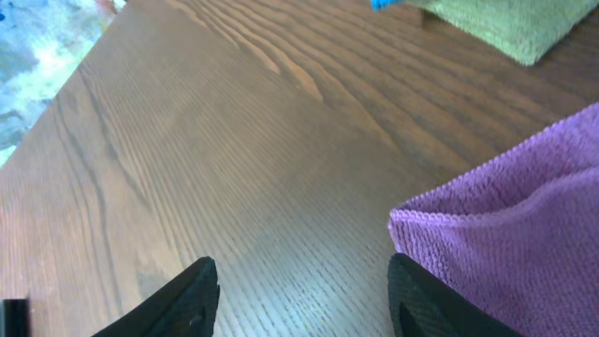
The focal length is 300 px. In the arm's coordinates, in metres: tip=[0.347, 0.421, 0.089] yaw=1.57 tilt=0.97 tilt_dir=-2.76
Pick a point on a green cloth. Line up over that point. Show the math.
Green cloth: pixel (522, 26)
Where the gripper would land: (379, 293)
Offset right in the picture ≈ 0.099 m
Offset up in the picture ≈ 0.125 m
Picture right, in the arm's axes = (cos(yaw), sin(yaw)) = (cos(1.57), sin(1.57)) = (0.001, 1.000)
Picture up, in the arm's axes = (-sin(yaw), cos(yaw)) = (-1.000, 0.001)
Move = offset right * picture right + offset up * picture up = 0.099 * (0.001, 1.000) + 0.125 * (-1.000, 0.001) = (-0.125, 0.099) m
New position = tip + move = (0.347, 0.421) + (-0.125, 0.099) = (0.222, 0.520) m
Length of the move = sqrt((-0.125)^2 + 0.099^2) = 0.159 m
Lined up to begin with (within 0.02 m)? 0.159 >= 0.02, so no
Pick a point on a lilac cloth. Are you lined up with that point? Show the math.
Lilac cloth: pixel (498, 230)
Where the gripper would land: (379, 293)
Offset right in the picture ≈ 0.062 m
Offset up in the picture ≈ 0.022 m
Picture right, in the arm's axes = (cos(yaw), sin(yaw)) = (cos(1.57), sin(1.57)) = (0.001, 1.000)
Picture up, in the arm's axes = (-sin(yaw), cos(yaw)) = (-1.000, 0.001)
Move = offset right * picture right + offset up * picture up = 0.062 * (0.001, 1.000) + 0.022 * (-1.000, 0.001) = (-0.022, 0.062) m
New position = tip + move = (0.347, 0.421) + (-0.022, 0.062) = (0.325, 0.483) m
Length of the move = sqrt((-0.022)^2 + 0.062^2) = 0.066 m
Lined up (within 0.02 m)? 0.066 >= 0.02, so no
